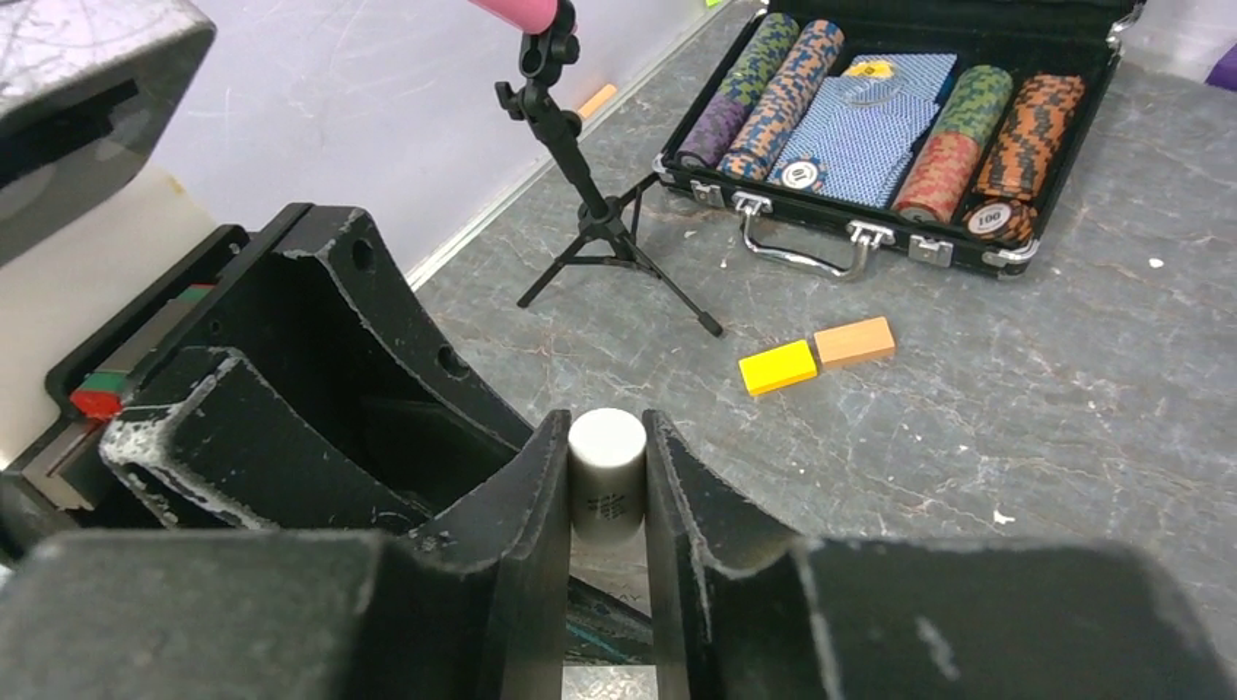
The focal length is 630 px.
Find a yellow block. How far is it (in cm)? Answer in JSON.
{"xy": [779, 368], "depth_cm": 45.1}
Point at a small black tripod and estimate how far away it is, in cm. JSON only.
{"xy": [547, 50], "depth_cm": 38.2}
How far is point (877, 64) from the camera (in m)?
0.52
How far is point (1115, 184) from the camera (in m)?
0.44
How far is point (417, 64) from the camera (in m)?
0.59
